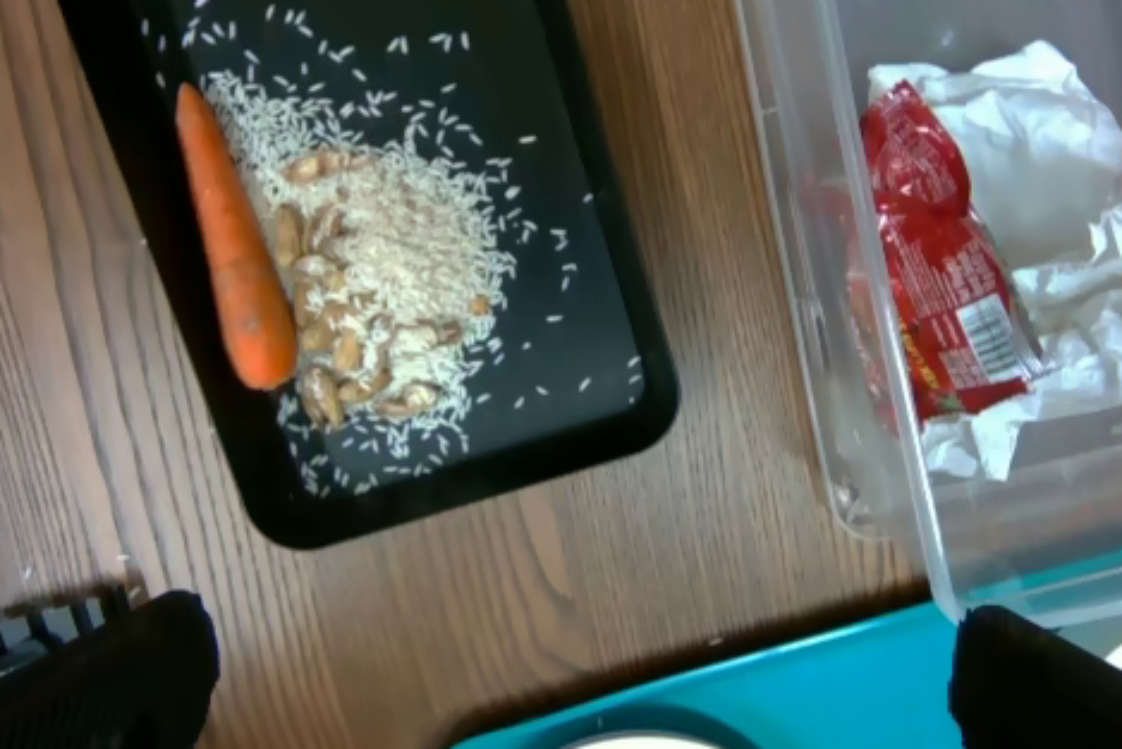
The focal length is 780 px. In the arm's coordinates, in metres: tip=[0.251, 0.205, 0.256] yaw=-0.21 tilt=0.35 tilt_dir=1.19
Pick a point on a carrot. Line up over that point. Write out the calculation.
Carrot: at (230, 242)
Spot straight below the gripper: (550, 371)
Error right in the image ≈ -0.134 m
Error up in the image ≈ 0.056 m
Image right, in the arm's axes = (cos(yaw), sin(yaw)) = (cos(-0.21), sin(-0.21)) = (0.978, -0.208)
Image up, in the arm's axes = (-sin(yaw), cos(yaw)) = (0.208, 0.978)
Move = error right × image right + error up × image up = -0.134 × (0.978, -0.208) + 0.056 × (0.208, 0.978) = (-0.119, 0.083) m
Target = tip + move = (0.251, 0.205) + (-0.119, 0.083) = (0.132, 0.288) m
Distance to move = √((-0.119)² + 0.083²) = 0.145 m
Lined up before the move (within 0.02 m)? 0.145 ≥ 0.02, so no
